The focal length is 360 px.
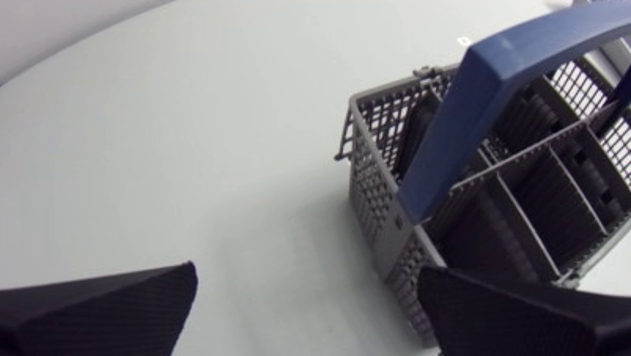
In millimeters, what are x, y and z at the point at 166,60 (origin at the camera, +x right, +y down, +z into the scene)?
(-188, -149, 405)

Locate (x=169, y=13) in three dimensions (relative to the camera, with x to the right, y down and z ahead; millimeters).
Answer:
(-216, -246, 460)

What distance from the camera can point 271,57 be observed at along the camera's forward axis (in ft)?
1.293

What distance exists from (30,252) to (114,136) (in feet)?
0.525

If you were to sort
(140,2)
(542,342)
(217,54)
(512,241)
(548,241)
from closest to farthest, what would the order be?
(542,342) → (512,241) → (548,241) → (217,54) → (140,2)

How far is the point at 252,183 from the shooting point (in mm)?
311

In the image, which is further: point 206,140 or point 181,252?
point 206,140

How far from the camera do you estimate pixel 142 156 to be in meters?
0.331

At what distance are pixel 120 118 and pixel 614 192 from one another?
471 mm

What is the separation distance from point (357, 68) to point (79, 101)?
1.156 ft

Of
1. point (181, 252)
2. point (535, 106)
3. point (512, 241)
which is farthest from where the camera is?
point (181, 252)

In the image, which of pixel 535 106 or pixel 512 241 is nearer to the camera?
pixel 512 241

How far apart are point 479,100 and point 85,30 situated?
596 mm

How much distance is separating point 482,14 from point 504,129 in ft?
0.854

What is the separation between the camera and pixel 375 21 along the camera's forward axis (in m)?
0.426

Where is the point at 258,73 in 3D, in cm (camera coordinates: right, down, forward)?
(-6.3, -11.7, 38.2)

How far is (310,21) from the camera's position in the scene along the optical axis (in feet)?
1.403

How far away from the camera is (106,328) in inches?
2.26

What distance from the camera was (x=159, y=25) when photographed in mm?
446

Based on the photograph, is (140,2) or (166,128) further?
(140,2)

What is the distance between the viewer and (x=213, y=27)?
431 mm

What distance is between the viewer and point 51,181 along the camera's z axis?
32.1cm

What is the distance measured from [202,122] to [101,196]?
129mm
